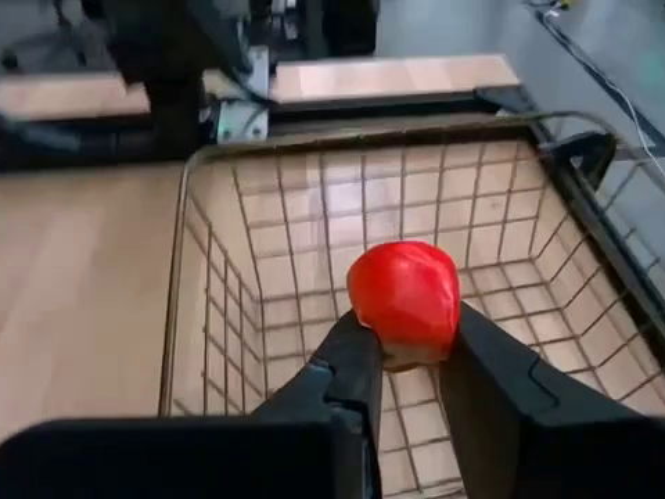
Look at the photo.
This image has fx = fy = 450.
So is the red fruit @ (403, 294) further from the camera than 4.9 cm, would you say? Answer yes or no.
yes
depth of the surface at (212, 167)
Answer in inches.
about 18.9 in
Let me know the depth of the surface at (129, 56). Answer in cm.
about 39.8 cm
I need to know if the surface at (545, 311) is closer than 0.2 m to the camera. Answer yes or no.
no
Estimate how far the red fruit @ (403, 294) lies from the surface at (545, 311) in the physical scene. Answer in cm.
about 29.9 cm
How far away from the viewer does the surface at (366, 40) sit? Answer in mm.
about 2479 mm
